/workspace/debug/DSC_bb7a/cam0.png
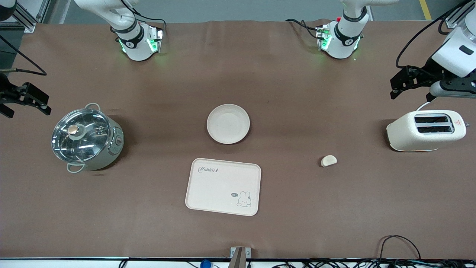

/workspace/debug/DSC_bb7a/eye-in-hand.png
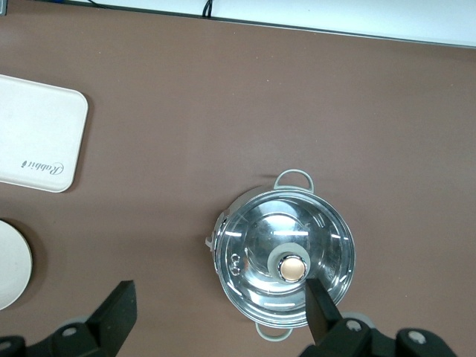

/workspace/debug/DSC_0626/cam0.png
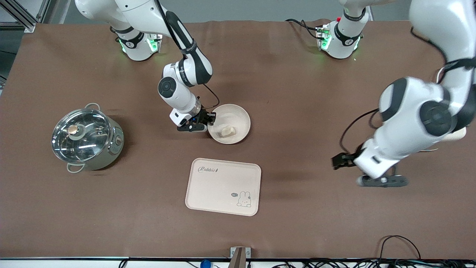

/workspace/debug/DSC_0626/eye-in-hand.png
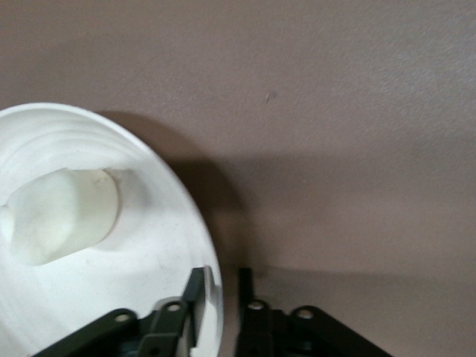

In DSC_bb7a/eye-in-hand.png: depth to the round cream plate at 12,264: 60.2 centimetres
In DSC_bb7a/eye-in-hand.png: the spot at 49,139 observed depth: 60.6 centimetres
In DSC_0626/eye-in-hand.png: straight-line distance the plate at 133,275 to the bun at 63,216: 5.9 centimetres
